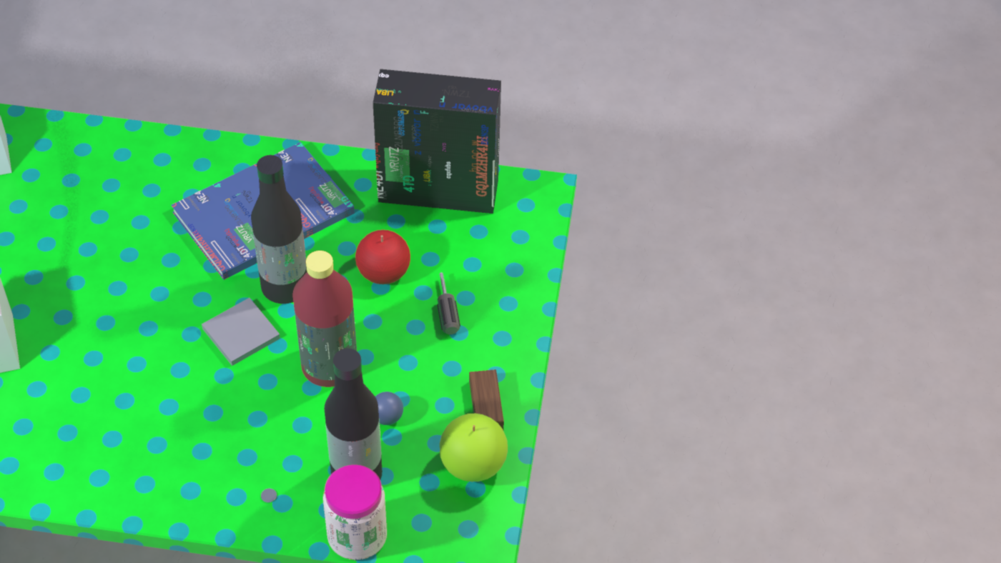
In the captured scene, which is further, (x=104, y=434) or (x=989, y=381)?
(x=989, y=381)

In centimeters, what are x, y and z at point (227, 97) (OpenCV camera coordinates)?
(-52.2, -35.2, 341.4)

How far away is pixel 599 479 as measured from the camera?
2.919 m

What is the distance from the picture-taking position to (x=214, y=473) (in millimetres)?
2081

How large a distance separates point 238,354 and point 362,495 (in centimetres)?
31.7

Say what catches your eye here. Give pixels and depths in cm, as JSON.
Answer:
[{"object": "block", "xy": [486, 395], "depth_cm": 212.7}, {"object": "ball", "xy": [389, 408], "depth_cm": 209.7}]

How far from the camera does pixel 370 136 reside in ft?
11.030

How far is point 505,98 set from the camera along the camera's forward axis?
11.242 ft

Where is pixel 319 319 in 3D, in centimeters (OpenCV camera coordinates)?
(-20.8, 4.3, 204.5)

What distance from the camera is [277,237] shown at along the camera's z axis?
6.972ft

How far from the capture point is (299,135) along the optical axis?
3.359 metres

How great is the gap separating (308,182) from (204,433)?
15.40 inches

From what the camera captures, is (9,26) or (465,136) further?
(9,26)

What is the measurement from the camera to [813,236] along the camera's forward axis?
3.236 m

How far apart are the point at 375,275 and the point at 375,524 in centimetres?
37.1

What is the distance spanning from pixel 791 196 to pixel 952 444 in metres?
0.578

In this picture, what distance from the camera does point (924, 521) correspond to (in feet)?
9.460
